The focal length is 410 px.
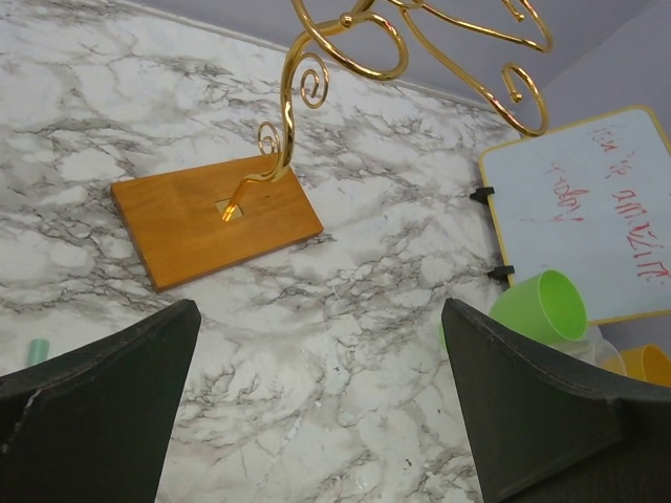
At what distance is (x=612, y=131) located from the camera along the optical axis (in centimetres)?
68.1

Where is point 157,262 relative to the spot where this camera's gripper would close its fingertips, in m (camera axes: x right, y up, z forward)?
(-0.172, 0.013, 0.255)

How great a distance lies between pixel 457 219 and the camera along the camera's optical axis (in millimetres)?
697

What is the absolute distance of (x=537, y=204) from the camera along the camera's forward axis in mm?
688

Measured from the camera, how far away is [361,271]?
55.1cm

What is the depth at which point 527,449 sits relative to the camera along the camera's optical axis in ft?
0.28

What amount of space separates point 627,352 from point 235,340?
0.49 meters

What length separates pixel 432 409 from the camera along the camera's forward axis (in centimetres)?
52.1

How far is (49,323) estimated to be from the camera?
0.36m

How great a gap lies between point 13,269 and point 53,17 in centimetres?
31.7

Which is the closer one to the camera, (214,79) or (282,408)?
(282,408)

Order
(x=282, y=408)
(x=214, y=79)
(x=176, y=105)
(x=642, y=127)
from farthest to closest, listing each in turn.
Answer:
1. (x=642, y=127)
2. (x=214, y=79)
3. (x=176, y=105)
4. (x=282, y=408)

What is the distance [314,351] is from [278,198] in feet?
0.62

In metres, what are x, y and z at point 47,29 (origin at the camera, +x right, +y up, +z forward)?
(-0.334, 0.260, 0.466)

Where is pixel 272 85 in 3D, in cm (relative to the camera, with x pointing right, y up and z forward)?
(-9.9, 25.4, 60.8)

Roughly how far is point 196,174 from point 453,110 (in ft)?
1.89

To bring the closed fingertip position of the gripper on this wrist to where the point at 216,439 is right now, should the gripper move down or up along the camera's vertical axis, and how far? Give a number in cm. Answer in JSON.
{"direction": "down", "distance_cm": 15.5}

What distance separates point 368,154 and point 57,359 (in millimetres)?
600

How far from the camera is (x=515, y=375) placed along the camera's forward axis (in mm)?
90

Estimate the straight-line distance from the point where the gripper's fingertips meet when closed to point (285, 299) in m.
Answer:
0.34

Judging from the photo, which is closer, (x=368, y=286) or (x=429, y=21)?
(x=368, y=286)

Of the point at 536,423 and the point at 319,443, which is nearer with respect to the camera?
the point at 536,423

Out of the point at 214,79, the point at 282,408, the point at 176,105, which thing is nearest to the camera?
the point at 282,408

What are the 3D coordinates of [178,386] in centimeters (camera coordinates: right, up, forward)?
(-5.1, -4.2, 13.1)

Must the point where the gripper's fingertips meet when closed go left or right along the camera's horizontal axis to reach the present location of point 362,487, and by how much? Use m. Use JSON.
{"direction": "right", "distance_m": 0.032}

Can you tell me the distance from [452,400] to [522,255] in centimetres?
27.5

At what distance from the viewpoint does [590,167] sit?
674 millimetres
